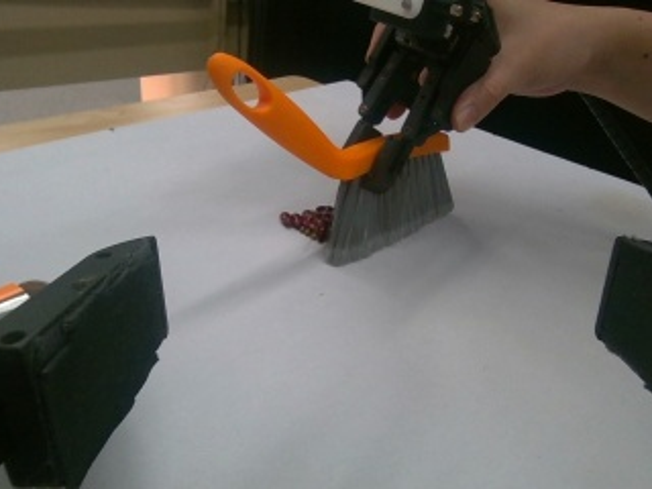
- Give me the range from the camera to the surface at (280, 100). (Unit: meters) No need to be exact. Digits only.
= 0.25
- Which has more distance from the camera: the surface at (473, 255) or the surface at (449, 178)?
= surface at (449, 178)
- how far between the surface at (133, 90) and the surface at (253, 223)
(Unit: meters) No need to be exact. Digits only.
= 1.64
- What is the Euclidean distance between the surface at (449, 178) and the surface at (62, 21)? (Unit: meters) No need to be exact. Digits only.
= 1.41
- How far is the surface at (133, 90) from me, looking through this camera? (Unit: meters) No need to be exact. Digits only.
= 1.70
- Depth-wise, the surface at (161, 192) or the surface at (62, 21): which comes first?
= surface at (161, 192)
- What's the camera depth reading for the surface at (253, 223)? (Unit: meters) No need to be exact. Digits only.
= 0.33
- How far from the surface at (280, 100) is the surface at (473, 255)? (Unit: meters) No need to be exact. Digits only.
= 0.19
